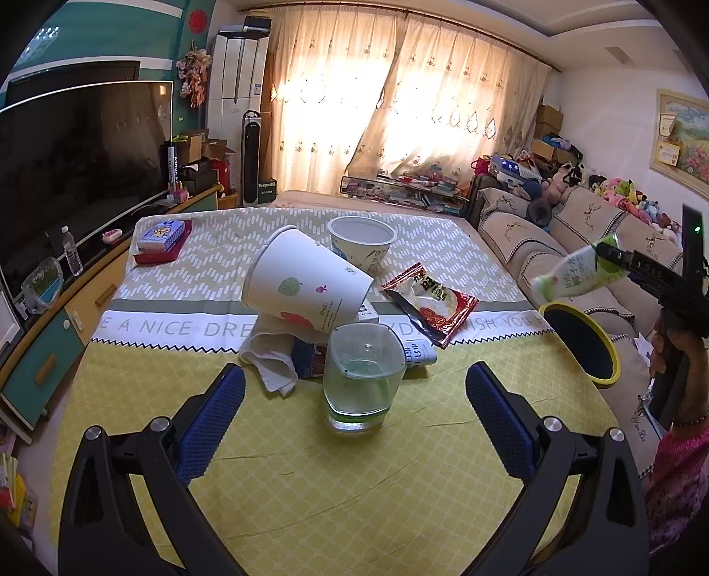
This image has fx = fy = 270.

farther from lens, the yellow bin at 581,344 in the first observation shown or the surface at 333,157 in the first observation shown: the surface at 333,157 in the first observation shown
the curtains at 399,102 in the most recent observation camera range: 2.26 m
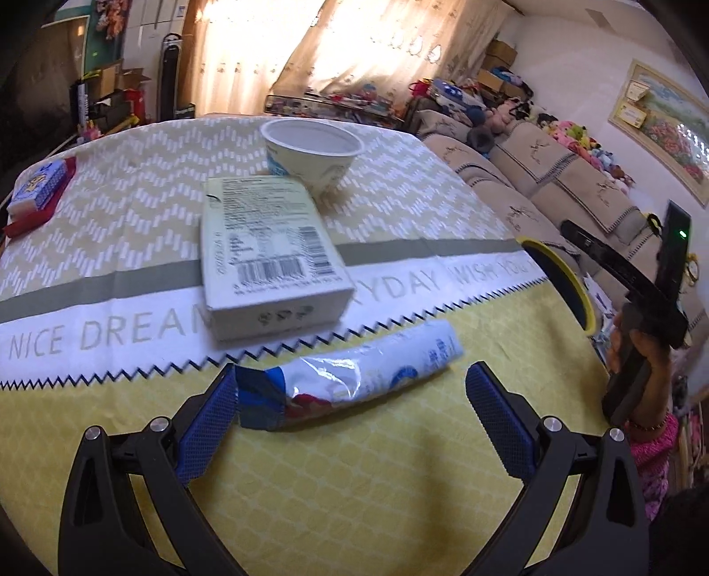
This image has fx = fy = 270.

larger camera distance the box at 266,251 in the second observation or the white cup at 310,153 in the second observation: the white cup
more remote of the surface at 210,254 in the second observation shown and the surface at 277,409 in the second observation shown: the surface at 210,254 in the second observation shown
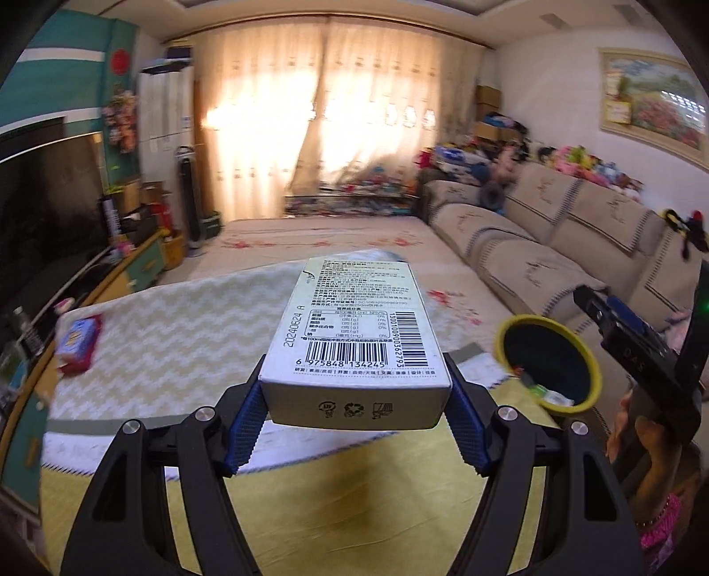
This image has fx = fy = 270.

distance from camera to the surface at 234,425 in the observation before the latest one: 0.11 m
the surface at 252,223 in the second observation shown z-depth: 0.15 m
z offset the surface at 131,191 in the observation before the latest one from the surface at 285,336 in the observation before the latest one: 0.03 m
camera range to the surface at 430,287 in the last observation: 1.46 m
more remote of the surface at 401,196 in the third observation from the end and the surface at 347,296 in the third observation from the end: the surface at 401,196 in the third observation from the end
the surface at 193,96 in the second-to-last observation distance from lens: 1.75 m
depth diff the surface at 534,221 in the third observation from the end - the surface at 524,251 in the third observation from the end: 0.41 m
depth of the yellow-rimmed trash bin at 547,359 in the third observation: 0.45 m
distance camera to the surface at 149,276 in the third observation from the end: 0.29 m
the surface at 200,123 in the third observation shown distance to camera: 1.98 m
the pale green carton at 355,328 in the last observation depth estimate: 0.12 m
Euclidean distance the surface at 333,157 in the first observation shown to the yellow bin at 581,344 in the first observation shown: 2.75 m
